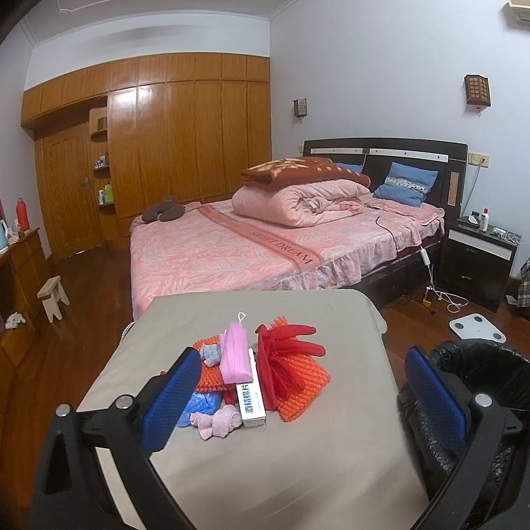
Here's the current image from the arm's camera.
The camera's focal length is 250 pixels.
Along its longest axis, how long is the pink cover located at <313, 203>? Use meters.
0.805 meters

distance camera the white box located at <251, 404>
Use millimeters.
284 millimeters

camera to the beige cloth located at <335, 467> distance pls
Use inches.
9.7 inches

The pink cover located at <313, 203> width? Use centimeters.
22.5 centimeters

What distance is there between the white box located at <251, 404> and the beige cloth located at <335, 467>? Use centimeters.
13.7 centimeters

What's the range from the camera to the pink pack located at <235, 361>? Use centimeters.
30.6 centimeters

